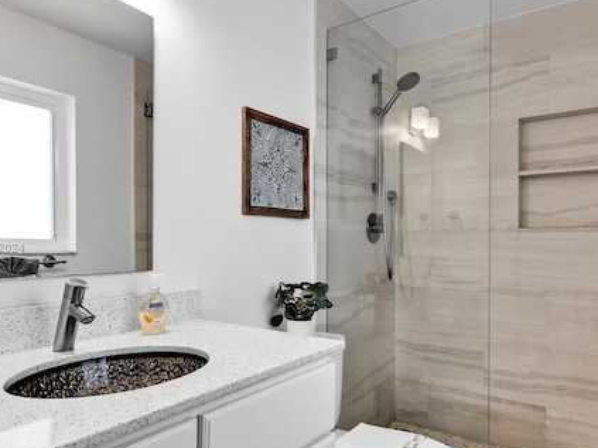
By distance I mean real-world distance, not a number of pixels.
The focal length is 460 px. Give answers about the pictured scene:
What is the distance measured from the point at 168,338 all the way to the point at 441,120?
1.52 meters

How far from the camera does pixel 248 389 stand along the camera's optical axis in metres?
0.93

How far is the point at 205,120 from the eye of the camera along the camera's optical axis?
5.45 ft

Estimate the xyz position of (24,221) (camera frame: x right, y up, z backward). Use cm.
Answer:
(-69, 1, -116)

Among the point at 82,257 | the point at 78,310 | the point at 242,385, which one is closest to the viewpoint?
the point at 242,385

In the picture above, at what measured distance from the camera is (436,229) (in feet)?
7.09

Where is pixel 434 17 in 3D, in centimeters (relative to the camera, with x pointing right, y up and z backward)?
(61, 92, -214)

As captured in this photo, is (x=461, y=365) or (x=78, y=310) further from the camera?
(x=461, y=365)

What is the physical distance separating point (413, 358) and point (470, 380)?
0.28 m

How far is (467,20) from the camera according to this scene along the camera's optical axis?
6.82ft

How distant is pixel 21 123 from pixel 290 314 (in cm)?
113

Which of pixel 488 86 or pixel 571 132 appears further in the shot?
pixel 571 132

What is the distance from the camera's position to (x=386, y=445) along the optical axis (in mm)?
1603

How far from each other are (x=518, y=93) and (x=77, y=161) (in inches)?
91.3

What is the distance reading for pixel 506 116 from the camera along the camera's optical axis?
264cm

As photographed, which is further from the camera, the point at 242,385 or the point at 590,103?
the point at 590,103

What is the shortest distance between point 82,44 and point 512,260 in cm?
231

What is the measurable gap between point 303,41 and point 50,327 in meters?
1.70

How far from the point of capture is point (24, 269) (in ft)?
3.75

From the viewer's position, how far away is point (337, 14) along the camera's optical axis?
2492 millimetres

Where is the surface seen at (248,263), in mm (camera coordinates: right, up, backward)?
(-203, -160, -1843)

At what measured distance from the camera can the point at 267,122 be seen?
1.97m

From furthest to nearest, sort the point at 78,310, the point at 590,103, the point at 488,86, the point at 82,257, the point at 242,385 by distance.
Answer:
the point at 590,103
the point at 488,86
the point at 82,257
the point at 78,310
the point at 242,385
